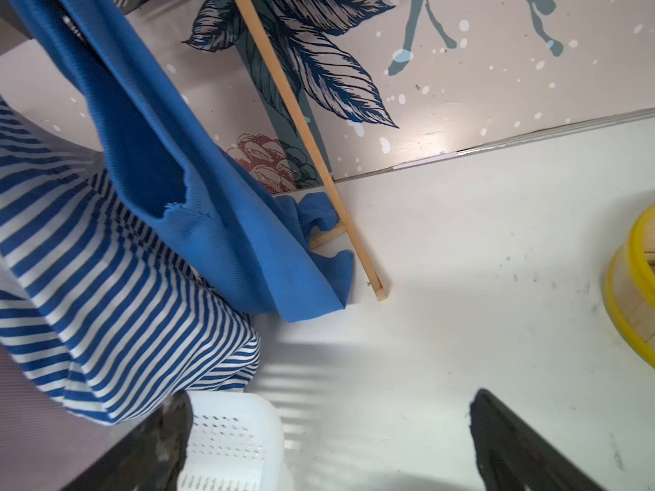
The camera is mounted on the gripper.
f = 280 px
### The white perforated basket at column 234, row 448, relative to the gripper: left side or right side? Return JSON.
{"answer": "left"}

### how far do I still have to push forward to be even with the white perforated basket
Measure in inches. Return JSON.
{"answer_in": 3.5}

